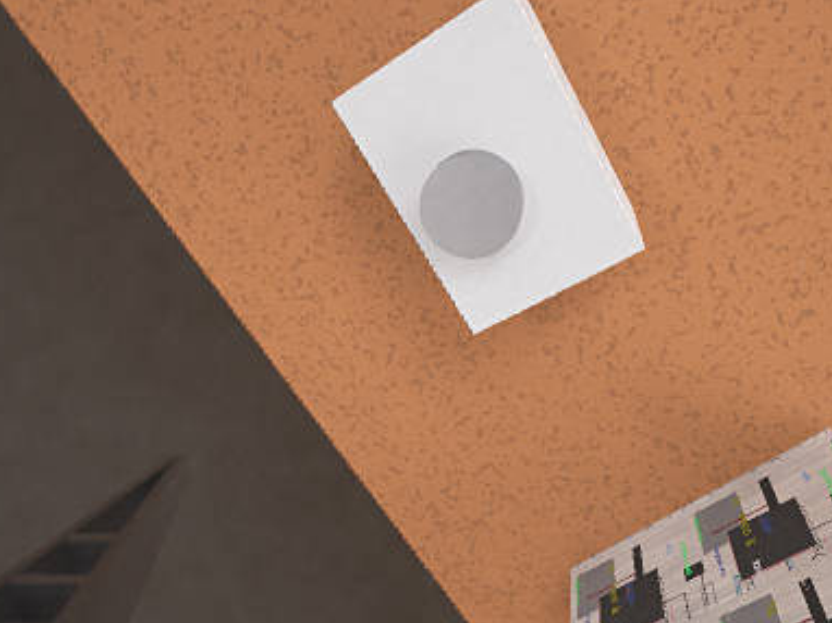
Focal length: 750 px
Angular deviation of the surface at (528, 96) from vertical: 90°
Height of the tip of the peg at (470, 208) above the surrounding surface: 12 mm
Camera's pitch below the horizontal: 66°
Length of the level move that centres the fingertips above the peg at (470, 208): 27 mm
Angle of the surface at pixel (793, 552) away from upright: 0°
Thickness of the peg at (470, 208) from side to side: 34 mm
